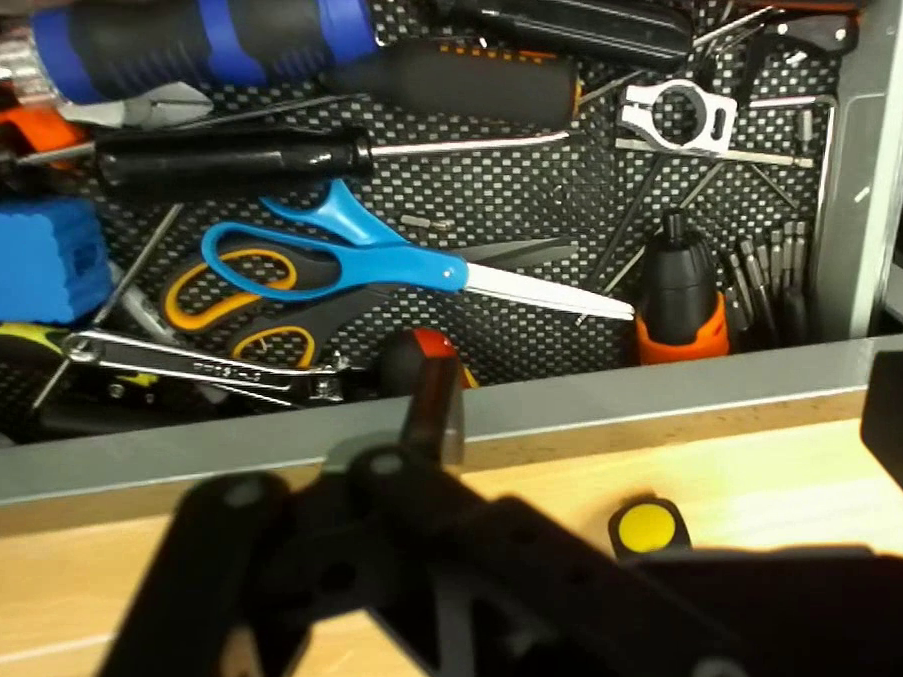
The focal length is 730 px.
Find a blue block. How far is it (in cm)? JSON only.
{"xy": [9, 259], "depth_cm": 33.2}
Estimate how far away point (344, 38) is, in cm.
30.1
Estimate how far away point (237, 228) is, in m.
0.367
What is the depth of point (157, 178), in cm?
33.1
